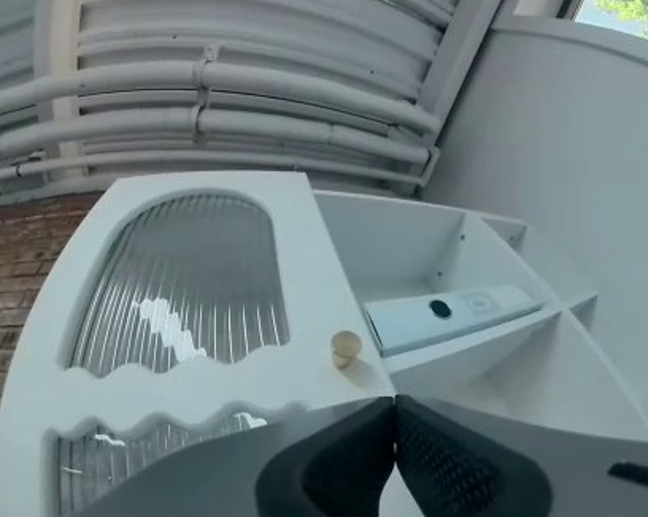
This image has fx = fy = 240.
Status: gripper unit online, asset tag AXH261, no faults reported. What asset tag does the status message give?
AXH261
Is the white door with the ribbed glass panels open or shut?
The door is open.
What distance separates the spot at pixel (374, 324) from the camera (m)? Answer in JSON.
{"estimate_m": 0.226}
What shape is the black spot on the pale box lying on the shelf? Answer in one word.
Oval
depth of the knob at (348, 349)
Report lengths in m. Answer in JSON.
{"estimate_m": 0.154}
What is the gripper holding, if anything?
Nothing
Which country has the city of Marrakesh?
Morocco
